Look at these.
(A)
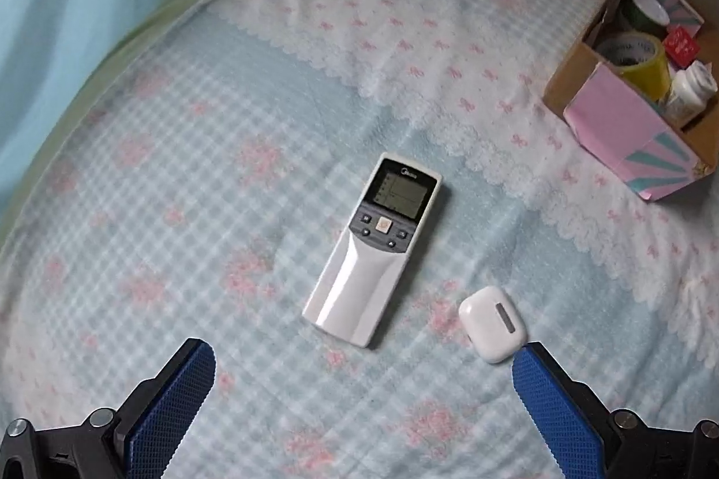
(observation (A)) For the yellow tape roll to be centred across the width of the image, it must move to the left.
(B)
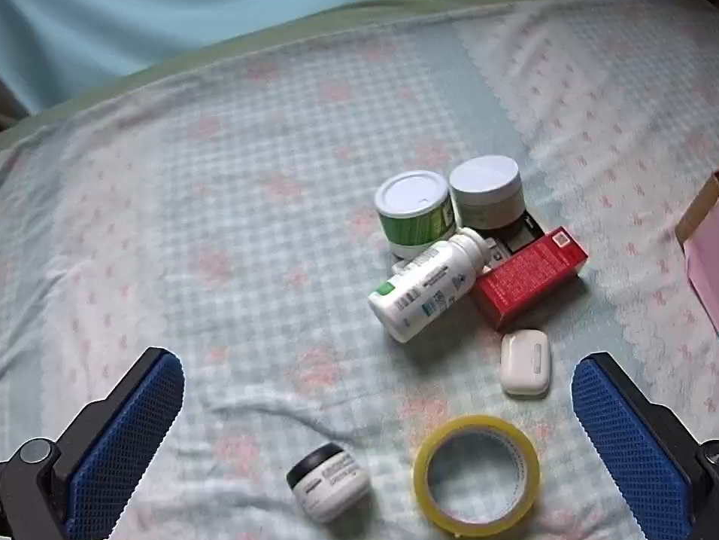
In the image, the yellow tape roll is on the right.
